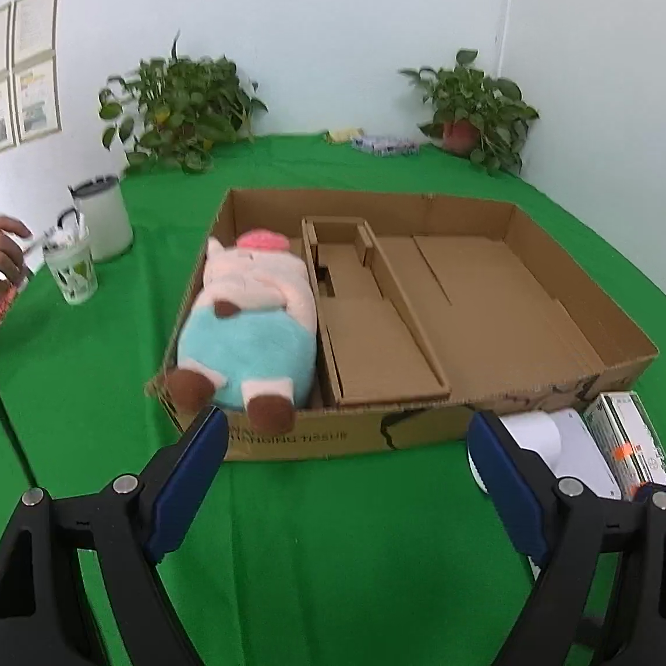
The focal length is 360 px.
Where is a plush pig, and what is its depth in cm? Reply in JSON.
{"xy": [251, 329], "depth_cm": 21.7}
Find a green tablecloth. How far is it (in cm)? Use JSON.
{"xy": [344, 549], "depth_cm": 19.9}
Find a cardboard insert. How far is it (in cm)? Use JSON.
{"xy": [374, 340], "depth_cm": 28.1}
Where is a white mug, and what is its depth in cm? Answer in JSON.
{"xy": [103, 217], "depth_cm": 40.0}
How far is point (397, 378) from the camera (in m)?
0.24
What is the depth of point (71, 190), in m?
0.38
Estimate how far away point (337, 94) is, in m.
1.05
